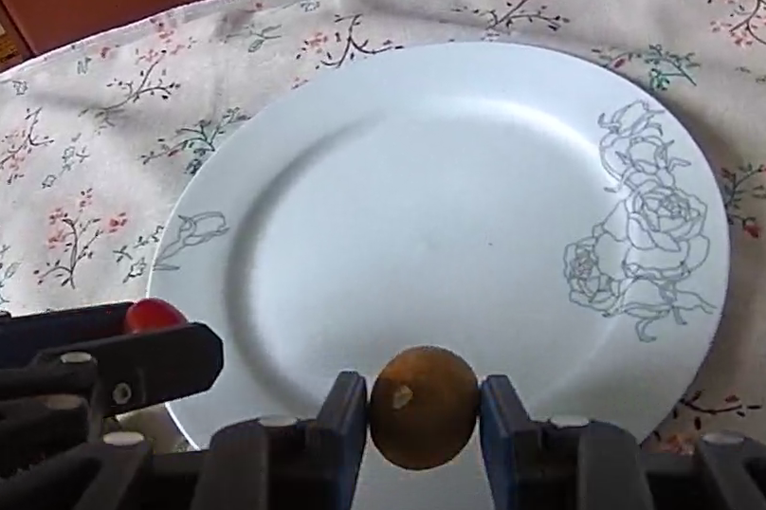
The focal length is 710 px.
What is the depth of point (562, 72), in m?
0.278
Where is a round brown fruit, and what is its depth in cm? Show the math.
Location: (424, 421)
Edges: (421, 471), (429, 346)
Size in the image = sqrt((429 - 421)^2 + (471 - 346)^2) = 125 px
Real size ≈ 2.6 cm
Distance = focal length * real size / size in the image = 710 * 2.6 / 125 = 14.8 cm
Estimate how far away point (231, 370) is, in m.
0.224
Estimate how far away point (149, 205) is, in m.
0.297
